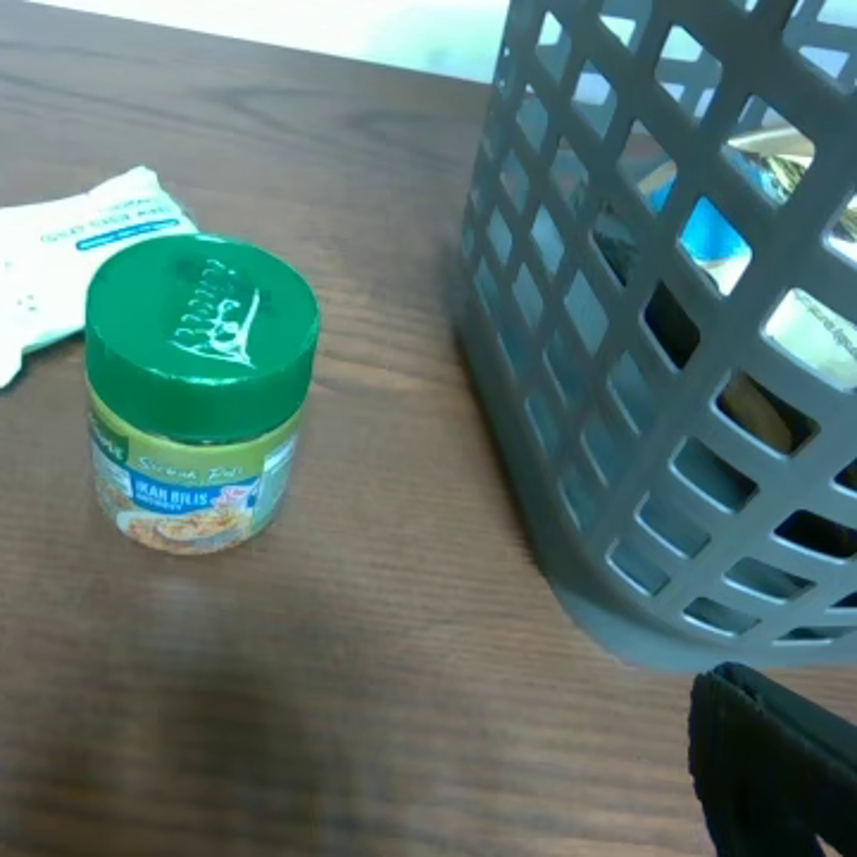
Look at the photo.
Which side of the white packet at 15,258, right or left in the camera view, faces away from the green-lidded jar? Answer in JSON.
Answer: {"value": "left"}
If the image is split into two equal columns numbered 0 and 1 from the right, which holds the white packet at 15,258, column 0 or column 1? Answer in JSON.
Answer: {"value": "column 1"}
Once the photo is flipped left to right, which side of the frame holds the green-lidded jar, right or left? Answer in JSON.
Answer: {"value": "right"}
